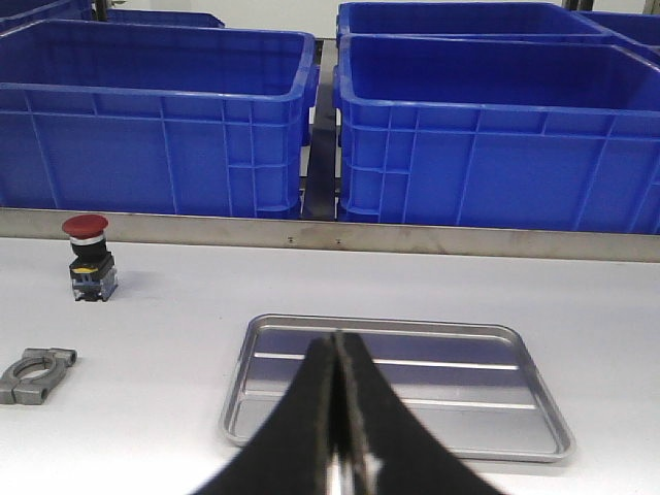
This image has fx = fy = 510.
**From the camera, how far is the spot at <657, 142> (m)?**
0.532 m

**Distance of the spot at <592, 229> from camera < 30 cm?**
no

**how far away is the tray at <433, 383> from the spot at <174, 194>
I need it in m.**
0.360 m

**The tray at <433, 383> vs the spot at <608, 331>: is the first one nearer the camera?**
yes

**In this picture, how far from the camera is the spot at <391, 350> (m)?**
0.431 m

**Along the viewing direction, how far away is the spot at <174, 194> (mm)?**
586 mm

